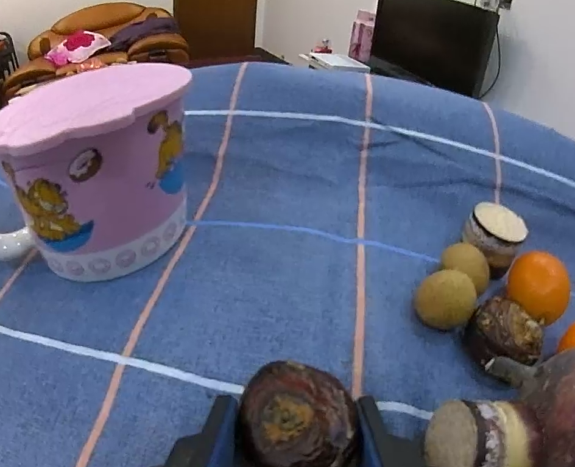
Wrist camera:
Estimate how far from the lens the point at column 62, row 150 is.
117 millimetres
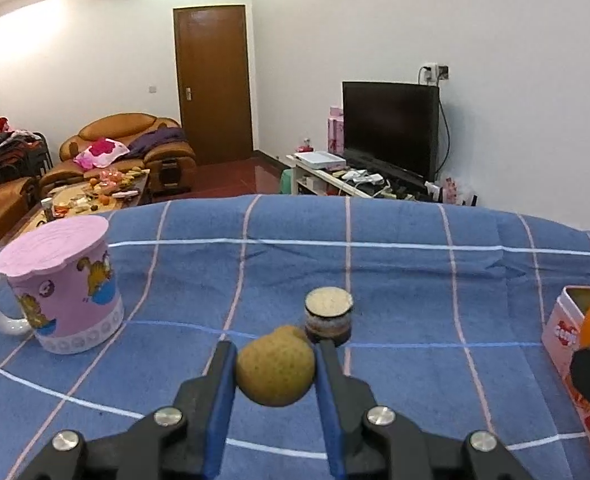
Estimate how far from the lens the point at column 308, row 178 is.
2206 millimetres
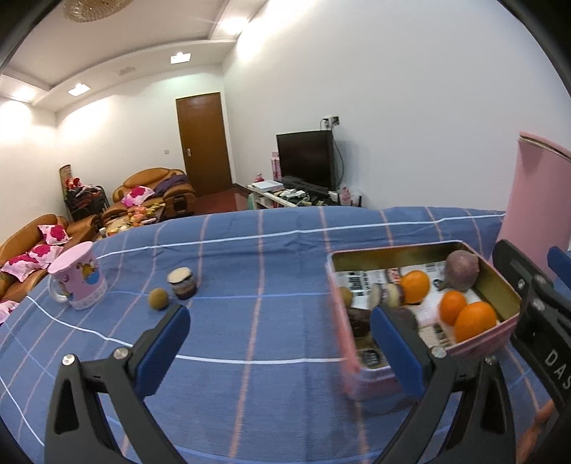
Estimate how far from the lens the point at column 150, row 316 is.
229 millimetres
